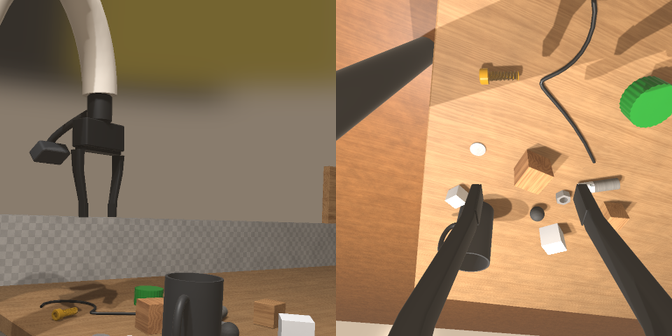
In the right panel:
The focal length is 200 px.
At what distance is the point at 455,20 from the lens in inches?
8.61

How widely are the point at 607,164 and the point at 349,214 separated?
1740 mm

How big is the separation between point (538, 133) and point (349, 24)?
34.32 inches

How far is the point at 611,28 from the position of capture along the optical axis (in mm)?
217

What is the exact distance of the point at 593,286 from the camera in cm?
70.2

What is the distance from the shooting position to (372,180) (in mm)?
1239

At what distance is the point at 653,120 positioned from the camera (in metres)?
0.252

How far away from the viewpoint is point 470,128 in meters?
0.304

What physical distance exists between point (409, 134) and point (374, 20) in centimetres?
46.5

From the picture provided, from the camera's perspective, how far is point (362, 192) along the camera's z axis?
131.1 centimetres

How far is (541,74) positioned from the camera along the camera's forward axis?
25.1 centimetres

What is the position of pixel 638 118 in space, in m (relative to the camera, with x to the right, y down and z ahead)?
(0.176, -0.064, 0.251)

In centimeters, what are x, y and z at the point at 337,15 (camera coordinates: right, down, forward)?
(-58.2, -53.5, 71.5)

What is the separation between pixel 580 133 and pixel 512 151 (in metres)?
0.110

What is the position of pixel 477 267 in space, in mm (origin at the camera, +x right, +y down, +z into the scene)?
(-48, 186, 374)

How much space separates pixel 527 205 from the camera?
0.418 meters
